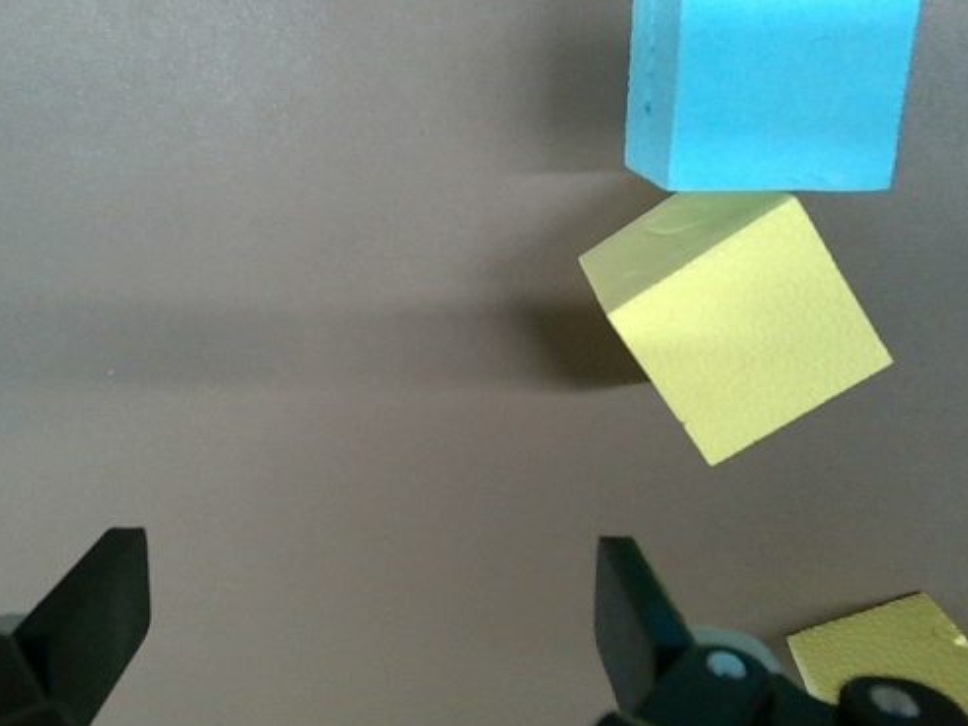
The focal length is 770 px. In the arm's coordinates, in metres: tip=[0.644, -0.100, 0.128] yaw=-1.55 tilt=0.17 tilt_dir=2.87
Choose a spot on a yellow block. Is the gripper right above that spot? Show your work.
Yellow block: pixel (723, 292)
Spot straight below the gripper: (411, 361)
Offset right in the image ≈ 0.094 m
Offset up in the image ≈ 0.044 m
Image right, in the arm's axes = (cos(yaw), sin(yaw)) = (cos(-1.55), sin(-1.55)) = (0.021, -1.000)
Image up, in the arm's axes = (-sin(yaw), cos(yaw)) = (1.000, 0.021)
Move = offset right · image right + offset up · image up = 0.094 · (0.021, -1.000) + 0.044 · (1.000, 0.021) = (0.046, -0.093) m
New position = tip + move = (0.644, -0.100) + (0.046, -0.093) = (0.690, -0.193) m
Length of the move = √(0.046² + (-0.093)²) = 0.104 m
Lined up (within 0.02 m)? 0.104 ≥ 0.02, so no
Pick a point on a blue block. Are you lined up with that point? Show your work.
Blue block: pixel (766, 71)
Spot straight below the gripper: (411, 361)
Offset right in the image ≈ 0.100 m
Offset up in the image ≈ 0.104 m
Image right, in the arm's axes = (cos(yaw), sin(yaw)) = (cos(-1.55), sin(-1.55)) = (0.021, -1.000)
Image up, in the arm's axes = (-sin(yaw), cos(yaw)) = (1.000, 0.021)
Move = offset right · image right + offset up · image up = 0.100 · (0.021, -1.000) + 0.104 · (1.000, 0.021) = (0.106, -0.098) m
New position = tip + move = (0.644, -0.100) + (0.106, -0.098) = (0.750, -0.198) m
Length of the move = √(0.106² + (-0.098)²) = 0.144 m
Lined up (within 0.02 m)? 0.144 ≥ 0.02, so no
